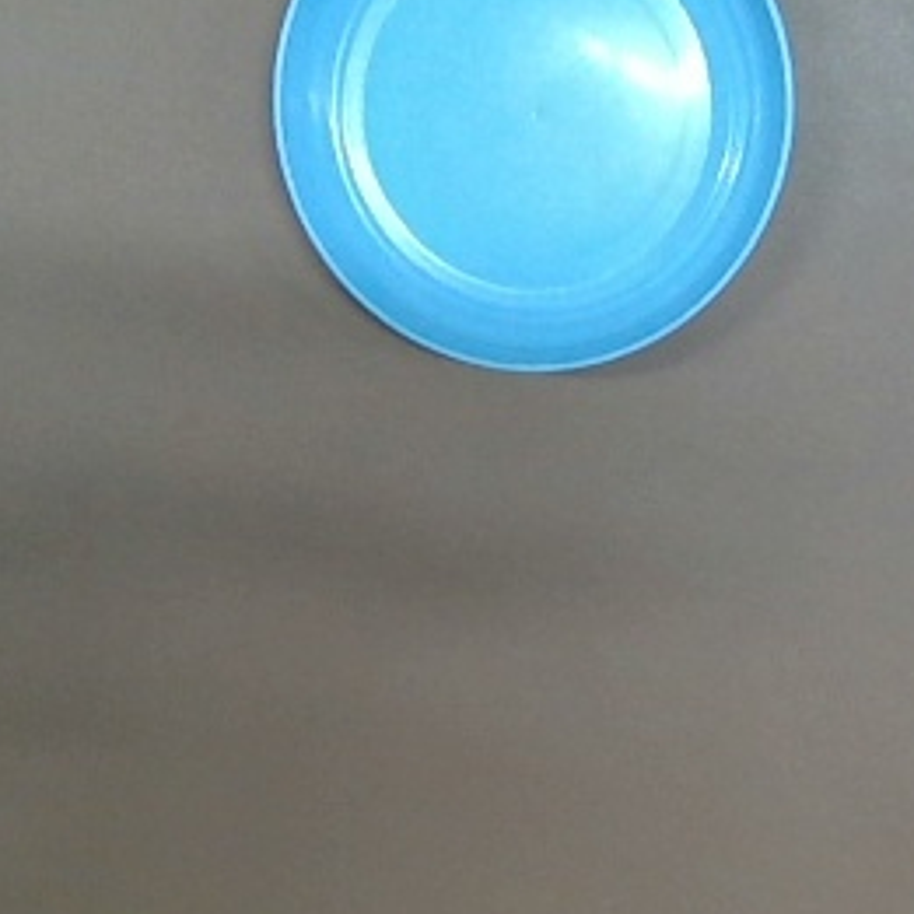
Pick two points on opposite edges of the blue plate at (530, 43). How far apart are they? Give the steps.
Actual span ≈ 19.5 cm
Edge pixels: (278, 99), (793, 99)
Apparent span = 793 - 278 = 515 px
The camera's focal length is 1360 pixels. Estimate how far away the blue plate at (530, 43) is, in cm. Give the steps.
Distance from the camera = focal length × actual span / apparent span = 1360 × 19.5 / 515 = 51.5 cm
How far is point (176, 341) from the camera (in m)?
0.57
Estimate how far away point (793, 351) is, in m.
0.55
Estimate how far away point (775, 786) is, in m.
0.60
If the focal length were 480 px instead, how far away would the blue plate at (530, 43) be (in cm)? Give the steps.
Distance from the camera = focal length × actual span / apparent span = 480 × 19.5 / 515 = 18.2 cm
